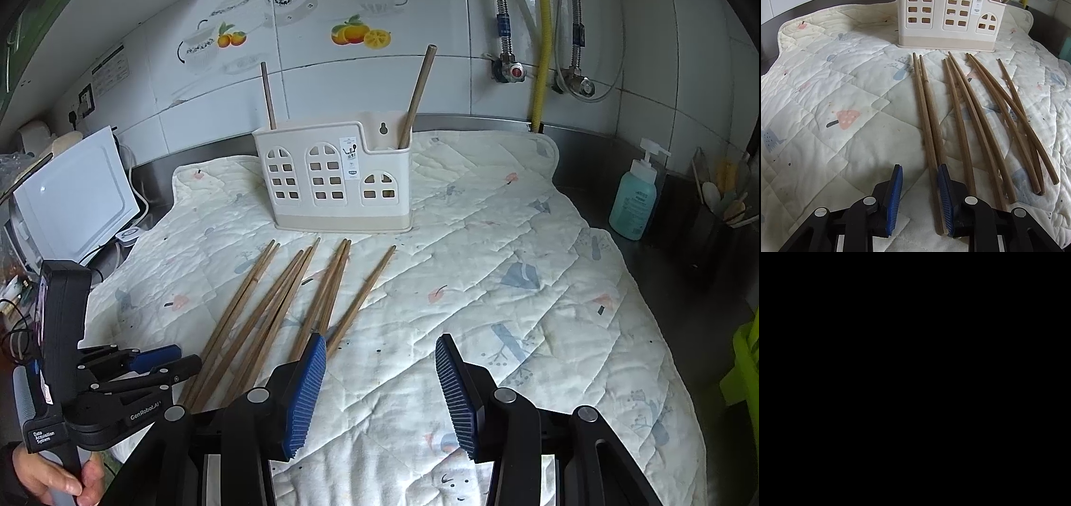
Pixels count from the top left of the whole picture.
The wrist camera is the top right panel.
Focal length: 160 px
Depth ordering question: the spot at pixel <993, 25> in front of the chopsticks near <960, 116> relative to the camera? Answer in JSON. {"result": false}
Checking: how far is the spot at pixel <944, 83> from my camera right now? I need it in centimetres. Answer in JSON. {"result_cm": 20.3}
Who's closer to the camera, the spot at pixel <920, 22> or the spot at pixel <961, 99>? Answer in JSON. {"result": "spot at pixel <961, 99>"}
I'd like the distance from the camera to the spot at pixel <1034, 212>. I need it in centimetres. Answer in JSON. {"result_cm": 10.3}
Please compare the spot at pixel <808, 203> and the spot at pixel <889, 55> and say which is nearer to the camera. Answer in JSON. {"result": "spot at pixel <808, 203>"}
